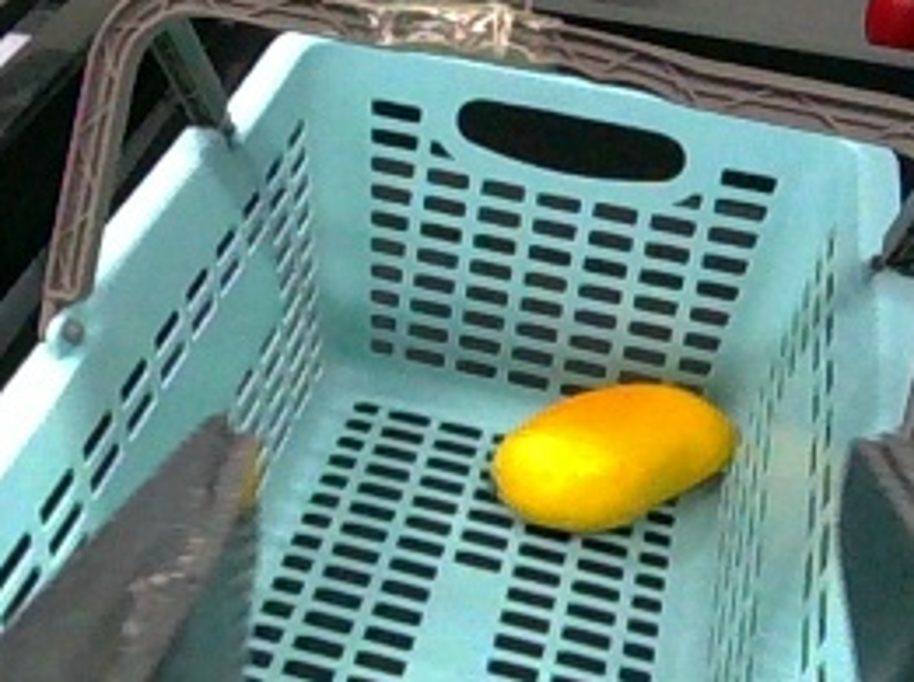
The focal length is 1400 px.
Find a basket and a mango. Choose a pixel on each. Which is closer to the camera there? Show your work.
Basket: at (341, 264), depth ≈ 71.9 cm
Mango: at (614, 452), depth ≈ 64.7 cm
Comparison: 64.7 < 71.9
Answer: mango
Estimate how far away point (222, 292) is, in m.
0.589
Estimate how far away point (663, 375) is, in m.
0.708
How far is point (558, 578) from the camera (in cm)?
64.4
